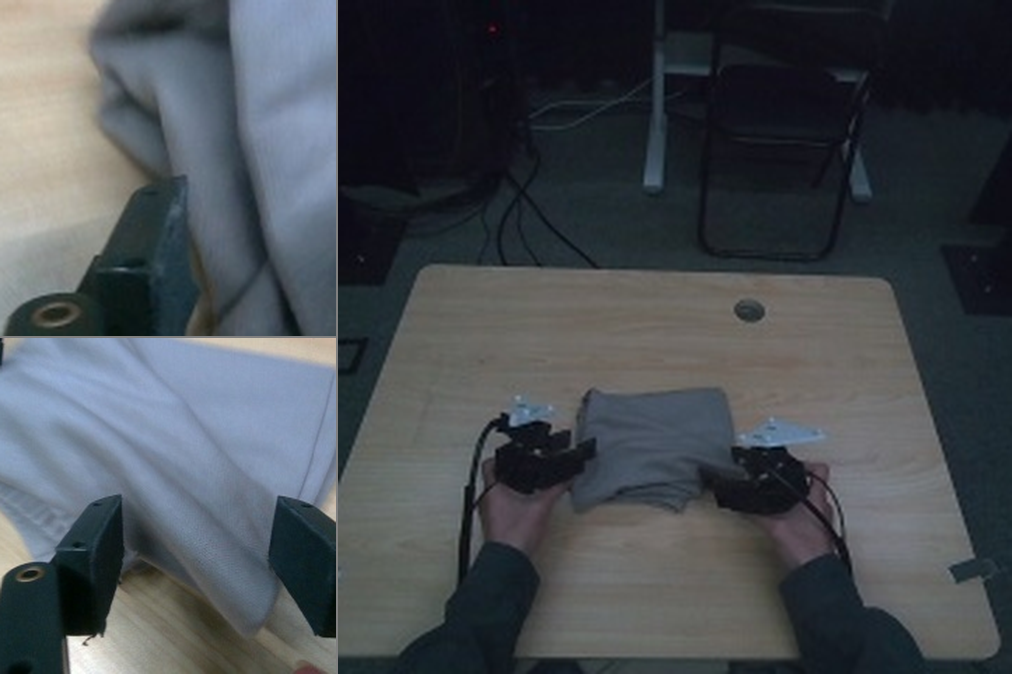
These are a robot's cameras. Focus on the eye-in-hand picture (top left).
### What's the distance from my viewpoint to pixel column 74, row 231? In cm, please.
13.7

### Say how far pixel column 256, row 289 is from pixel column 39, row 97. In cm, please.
8.4

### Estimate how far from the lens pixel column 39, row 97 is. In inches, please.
6.2

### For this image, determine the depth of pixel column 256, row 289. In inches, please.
4.3

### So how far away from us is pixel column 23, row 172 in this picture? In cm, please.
14.4

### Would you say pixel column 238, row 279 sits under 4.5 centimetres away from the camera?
no

